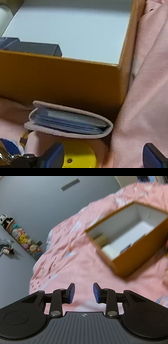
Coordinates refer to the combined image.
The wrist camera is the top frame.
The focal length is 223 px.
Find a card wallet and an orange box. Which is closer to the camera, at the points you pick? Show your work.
Card wallet: pixel (69, 123), depth: about 18.0 cm
Orange box: pixel (37, 76), depth: about 20.5 cm
Compare the depths: 18.0 < 20.5
Answer: card wallet
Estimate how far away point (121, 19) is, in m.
0.338
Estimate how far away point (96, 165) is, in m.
0.189
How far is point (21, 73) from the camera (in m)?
0.208
